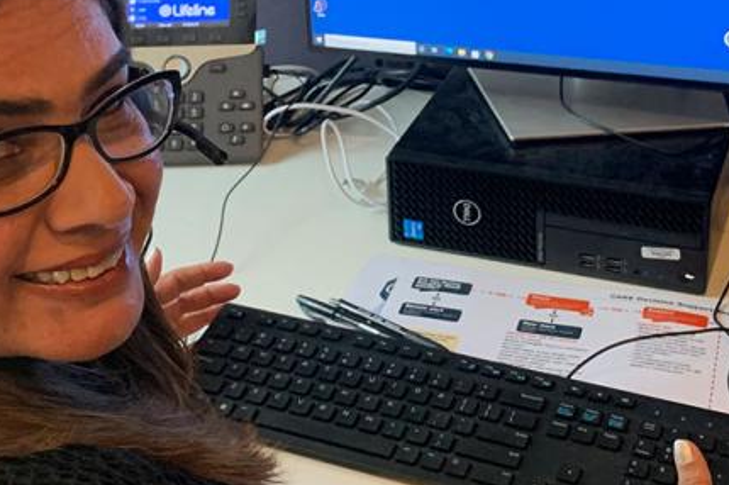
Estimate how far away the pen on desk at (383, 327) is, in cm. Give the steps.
Edge pixels: (335, 298), (446, 350)
Physical size ~ 11.2 cm
Size in the image = sqrt((446 - 335)**2 + (350 - 298)**2) = 123 px
Focal length ~ 1330 px
Depth = focal length * physical size / size in the image = 1330 * 11.2 / 123 = 121.1 cm
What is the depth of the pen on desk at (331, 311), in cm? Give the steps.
Edge pixels: (297, 305), (357, 322)
Physical size ~ 5.8 cm
Size in the image = sqrt((357 - 297)**2 + (322 - 305)**2) = 62 px
Depth = focal length * physical size / size in the image = 1330 * 5.8 / 62 = 124.4 cm
